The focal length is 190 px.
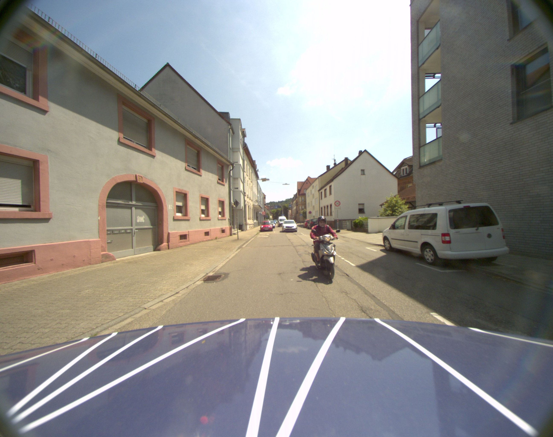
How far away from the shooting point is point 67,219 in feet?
19.3

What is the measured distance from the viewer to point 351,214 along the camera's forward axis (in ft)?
92.8

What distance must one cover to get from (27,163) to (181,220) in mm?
6246

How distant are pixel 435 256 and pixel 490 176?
4.53 m

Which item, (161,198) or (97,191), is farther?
(161,198)

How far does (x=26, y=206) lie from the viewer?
5157 mm

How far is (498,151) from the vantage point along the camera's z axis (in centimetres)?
701

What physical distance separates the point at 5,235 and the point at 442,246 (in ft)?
37.1

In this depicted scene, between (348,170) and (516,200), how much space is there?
74.7 feet

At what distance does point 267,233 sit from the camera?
23244mm

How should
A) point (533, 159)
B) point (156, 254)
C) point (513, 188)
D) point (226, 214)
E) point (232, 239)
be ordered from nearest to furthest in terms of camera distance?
point (533, 159) < point (513, 188) < point (156, 254) < point (232, 239) < point (226, 214)

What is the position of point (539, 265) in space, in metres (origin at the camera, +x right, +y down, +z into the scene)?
(7.75, 1.32, 5.74)

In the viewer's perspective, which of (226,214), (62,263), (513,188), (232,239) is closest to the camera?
(62,263)

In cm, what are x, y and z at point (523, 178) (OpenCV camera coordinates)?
(804, -137, 635)

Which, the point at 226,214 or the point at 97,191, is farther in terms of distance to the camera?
the point at 226,214

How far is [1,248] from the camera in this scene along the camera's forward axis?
15.1 ft

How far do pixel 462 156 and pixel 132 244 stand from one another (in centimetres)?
1471

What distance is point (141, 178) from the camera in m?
8.51

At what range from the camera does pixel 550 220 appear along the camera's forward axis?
5735 millimetres

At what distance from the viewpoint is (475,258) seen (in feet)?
17.0

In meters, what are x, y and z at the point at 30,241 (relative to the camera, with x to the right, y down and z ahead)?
(-6.50, 0.56, 5.11)

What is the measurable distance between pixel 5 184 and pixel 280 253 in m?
8.51
